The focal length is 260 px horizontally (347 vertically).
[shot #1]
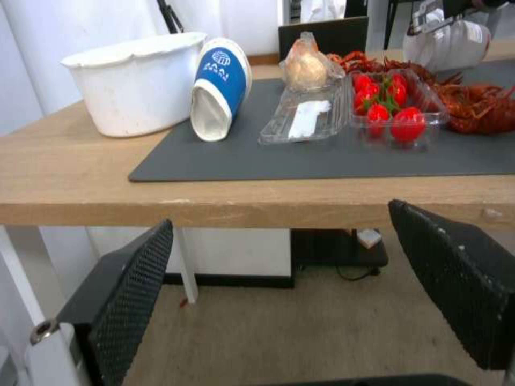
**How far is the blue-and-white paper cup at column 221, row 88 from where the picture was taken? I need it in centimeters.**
35.1 cm.

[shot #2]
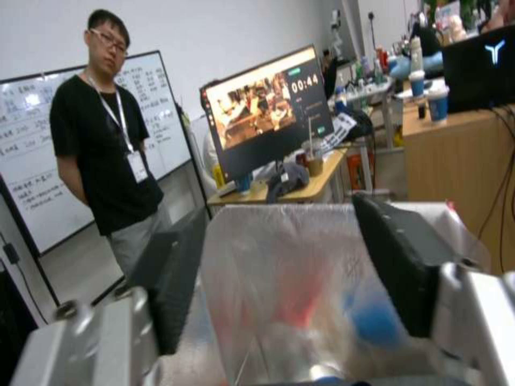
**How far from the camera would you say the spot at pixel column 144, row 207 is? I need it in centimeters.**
141.4 cm.

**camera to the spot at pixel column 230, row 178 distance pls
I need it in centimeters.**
128.1 cm.

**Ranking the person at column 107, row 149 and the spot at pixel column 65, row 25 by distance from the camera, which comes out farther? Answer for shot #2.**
The spot at pixel column 65, row 25.

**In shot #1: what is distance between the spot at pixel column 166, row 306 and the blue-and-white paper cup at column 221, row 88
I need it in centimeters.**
97.3 cm.

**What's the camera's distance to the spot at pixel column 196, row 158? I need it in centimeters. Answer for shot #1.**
34.0 cm.

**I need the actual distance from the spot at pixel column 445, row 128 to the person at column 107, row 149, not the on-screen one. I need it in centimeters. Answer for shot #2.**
156.2 cm.

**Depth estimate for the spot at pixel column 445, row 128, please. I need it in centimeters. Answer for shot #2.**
113.8 cm.

